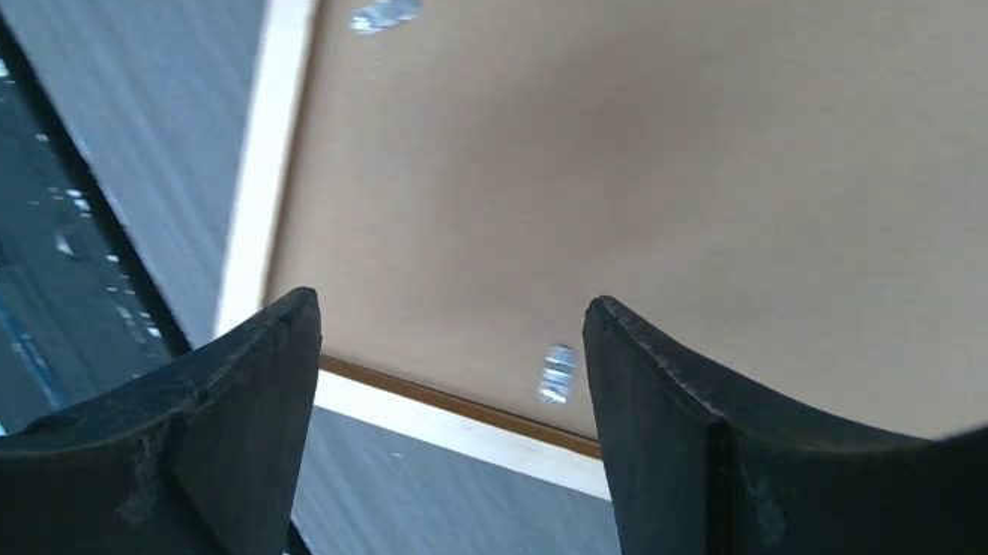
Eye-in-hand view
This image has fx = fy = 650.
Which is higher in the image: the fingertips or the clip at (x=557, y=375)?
the fingertips
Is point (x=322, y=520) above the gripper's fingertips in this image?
no
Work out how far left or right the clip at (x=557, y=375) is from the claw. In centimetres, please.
3.7 centimetres to the right
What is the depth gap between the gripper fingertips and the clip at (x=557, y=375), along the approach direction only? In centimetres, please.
2.8 centimetres
